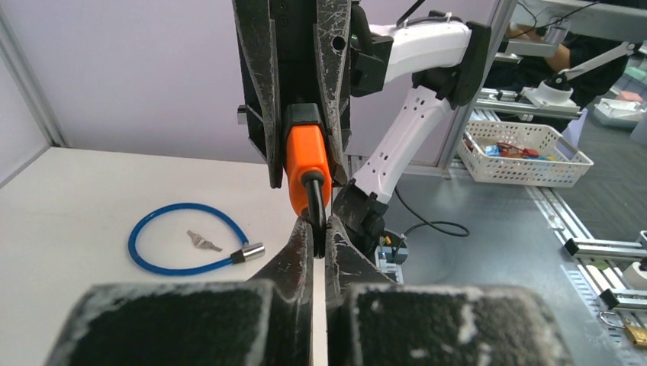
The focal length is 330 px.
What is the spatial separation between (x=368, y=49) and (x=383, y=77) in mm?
32

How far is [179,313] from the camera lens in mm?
33

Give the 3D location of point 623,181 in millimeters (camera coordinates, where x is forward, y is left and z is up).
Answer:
(2426, -2231, 25)

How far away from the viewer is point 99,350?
30 millimetres

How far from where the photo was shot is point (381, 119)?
0.82m

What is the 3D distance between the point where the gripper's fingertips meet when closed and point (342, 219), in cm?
40.7

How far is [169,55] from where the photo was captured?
72.8 centimetres

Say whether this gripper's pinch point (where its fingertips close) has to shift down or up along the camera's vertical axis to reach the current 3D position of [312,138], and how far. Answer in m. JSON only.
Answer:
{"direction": "up", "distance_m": 0.038}

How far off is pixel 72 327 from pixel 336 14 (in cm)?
18.6

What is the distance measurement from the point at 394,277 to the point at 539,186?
1.730ft

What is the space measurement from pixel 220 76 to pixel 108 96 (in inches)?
11.23

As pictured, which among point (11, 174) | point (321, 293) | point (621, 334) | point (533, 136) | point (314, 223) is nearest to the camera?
point (321, 293)

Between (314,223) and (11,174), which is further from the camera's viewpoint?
(11,174)

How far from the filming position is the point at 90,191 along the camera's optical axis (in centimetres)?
70.5

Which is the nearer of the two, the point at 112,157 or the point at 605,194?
the point at 112,157

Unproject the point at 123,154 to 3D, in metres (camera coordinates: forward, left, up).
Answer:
(0.811, 0.503, 0.075)

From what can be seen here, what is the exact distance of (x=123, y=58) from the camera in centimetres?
73.0

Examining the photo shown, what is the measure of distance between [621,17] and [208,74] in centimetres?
95.2

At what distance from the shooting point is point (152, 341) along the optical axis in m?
0.03

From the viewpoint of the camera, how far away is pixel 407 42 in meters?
0.37

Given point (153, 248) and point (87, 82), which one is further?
point (87, 82)

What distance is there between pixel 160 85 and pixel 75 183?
287mm

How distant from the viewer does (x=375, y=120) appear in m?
0.82

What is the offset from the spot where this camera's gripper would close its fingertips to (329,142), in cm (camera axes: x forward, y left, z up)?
(1.2, -0.4, 3.8)

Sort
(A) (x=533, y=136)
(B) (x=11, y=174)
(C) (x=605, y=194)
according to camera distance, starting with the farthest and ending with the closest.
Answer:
1. (C) (x=605, y=194)
2. (A) (x=533, y=136)
3. (B) (x=11, y=174)

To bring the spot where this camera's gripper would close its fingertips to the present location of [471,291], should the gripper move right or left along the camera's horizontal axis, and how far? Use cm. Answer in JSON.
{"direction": "right", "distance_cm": 1.7}

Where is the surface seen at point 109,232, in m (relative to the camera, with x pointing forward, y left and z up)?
(0.624, 0.414, -0.092)
